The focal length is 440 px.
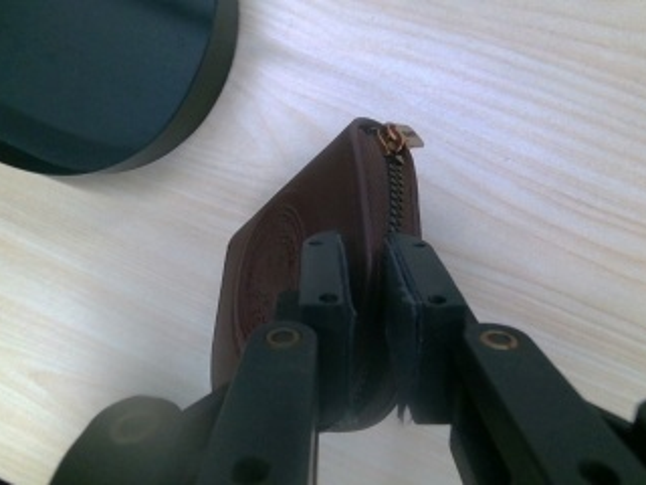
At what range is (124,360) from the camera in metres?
0.236

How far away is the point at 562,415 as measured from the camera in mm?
55

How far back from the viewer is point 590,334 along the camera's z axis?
208 millimetres

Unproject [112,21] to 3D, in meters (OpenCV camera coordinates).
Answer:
(-0.100, -0.105, 0.207)

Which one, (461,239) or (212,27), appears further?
(461,239)

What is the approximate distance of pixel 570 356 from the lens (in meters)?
0.211

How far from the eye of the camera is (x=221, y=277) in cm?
22.3

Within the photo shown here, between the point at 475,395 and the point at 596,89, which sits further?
the point at 596,89

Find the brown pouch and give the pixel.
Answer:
(338,188)

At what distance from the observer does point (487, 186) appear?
0.203 meters

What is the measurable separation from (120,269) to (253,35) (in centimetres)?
13.5

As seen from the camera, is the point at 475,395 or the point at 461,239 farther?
the point at 461,239

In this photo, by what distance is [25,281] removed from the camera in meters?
0.236

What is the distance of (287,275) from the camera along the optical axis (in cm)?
16.8

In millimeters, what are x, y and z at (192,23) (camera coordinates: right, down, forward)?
(-60, -102, 203)

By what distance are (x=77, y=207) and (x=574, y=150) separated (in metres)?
0.243

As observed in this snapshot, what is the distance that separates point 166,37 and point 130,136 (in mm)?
50

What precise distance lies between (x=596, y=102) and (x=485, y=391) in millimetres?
182
